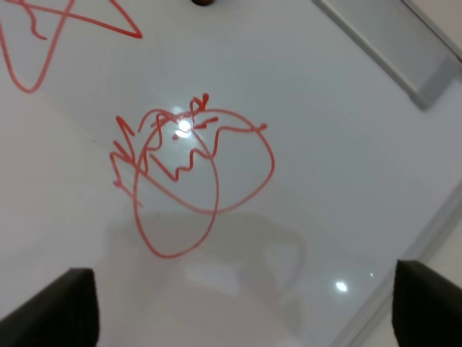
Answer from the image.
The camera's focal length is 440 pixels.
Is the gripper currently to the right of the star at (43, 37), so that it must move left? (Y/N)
Y.

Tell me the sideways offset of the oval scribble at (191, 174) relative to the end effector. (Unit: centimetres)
2.5 centimetres left.

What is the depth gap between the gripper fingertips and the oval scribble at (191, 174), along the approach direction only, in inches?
7.0 inches.

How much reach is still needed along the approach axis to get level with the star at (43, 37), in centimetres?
19.8 centimetres.

